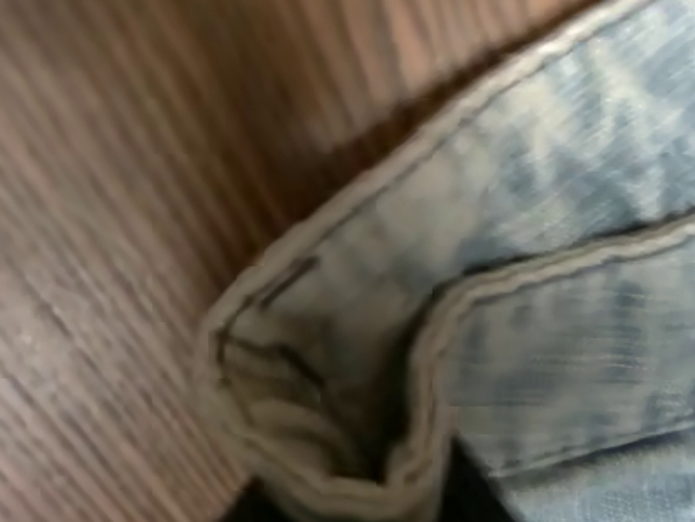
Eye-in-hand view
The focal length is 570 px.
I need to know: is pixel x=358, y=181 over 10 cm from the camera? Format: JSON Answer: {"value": false}
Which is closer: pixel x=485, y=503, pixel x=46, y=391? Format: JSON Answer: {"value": "pixel x=485, y=503"}
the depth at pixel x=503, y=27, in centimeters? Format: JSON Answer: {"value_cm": 8.2}
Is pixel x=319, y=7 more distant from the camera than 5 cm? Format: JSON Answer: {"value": true}
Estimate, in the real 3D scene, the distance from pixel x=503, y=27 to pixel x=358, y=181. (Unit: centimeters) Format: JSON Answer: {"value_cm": 3.2}
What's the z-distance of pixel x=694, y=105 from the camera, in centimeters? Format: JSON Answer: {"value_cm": 7.6}
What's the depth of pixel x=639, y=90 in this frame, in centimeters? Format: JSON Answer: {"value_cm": 7.5}
